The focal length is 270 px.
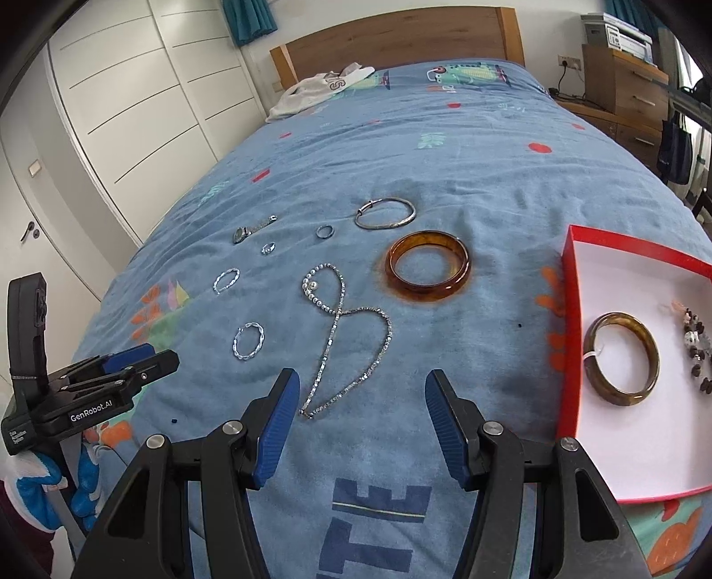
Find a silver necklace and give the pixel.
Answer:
(345, 343)

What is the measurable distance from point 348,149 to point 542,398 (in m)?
0.51

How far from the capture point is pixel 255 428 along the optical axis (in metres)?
0.07

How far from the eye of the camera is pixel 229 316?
0.27 metres

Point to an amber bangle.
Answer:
(426,266)

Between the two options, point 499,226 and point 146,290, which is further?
point 146,290

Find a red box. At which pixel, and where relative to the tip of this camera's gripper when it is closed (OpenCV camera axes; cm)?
[574,338], offset (13.5, -1.4, 0.8)

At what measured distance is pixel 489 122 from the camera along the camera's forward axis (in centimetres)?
46.3

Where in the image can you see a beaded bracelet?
(697, 351)

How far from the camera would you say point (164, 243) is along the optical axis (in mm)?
492

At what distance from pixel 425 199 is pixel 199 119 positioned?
1.58 meters

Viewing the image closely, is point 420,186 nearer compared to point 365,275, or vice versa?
point 365,275

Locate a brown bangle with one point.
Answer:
(620, 358)

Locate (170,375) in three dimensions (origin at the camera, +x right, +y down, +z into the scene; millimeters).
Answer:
(-218, 81, 247)

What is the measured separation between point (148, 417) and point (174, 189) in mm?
1296

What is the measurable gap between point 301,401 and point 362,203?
0.24 m

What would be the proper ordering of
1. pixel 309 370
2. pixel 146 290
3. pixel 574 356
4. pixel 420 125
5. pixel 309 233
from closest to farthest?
pixel 574 356 → pixel 309 370 → pixel 309 233 → pixel 146 290 → pixel 420 125

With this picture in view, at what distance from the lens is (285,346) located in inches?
8.93

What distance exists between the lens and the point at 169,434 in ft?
0.65

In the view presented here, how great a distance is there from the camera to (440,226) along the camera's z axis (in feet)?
0.85

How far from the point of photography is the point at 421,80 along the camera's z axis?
920mm

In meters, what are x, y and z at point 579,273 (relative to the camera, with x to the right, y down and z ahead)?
(0.190, -0.026, 0.184)
